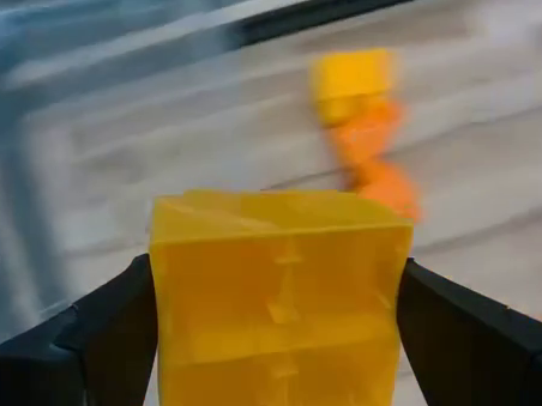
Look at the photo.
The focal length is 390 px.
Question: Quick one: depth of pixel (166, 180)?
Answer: 36.9 centimetres.

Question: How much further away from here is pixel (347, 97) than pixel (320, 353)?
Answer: 25.1 centimetres.

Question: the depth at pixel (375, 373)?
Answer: 10.4 centimetres.

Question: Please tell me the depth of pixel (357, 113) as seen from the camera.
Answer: 35.2 centimetres.

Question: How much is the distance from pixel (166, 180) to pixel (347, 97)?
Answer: 18.4 centimetres.

